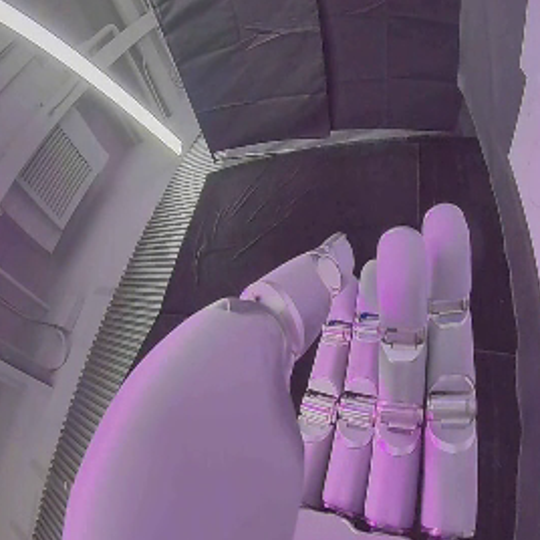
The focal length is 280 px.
The camera is separated from the spot at pixel (478, 345) by 621 millimeters.
Taking the spot at pixel (383, 91) as the reference, the spot at pixel (347, 136) is farther away by 174 millimeters.
The actual distance between the spot at pixel (478, 345) and the spot at pixel (500, 403) is close to 144 millimeters.
The distance from the camera to the spot at pixel (73, 345) is 1291 millimeters.
